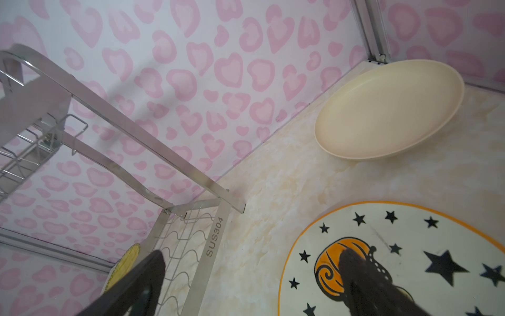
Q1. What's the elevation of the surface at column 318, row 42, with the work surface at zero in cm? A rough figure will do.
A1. 9

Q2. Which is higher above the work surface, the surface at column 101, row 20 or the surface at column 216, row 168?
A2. surface at column 101, row 20

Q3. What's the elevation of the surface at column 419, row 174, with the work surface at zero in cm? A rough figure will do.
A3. 0

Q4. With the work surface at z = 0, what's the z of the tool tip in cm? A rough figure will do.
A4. 18

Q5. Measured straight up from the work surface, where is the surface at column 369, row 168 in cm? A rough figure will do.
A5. 0

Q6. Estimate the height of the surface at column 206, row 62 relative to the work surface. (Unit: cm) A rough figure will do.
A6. 23

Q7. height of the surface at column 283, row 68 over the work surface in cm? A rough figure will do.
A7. 10

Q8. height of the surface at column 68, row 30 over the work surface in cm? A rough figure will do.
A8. 45

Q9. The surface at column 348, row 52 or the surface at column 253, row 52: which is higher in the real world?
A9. surface at column 253, row 52

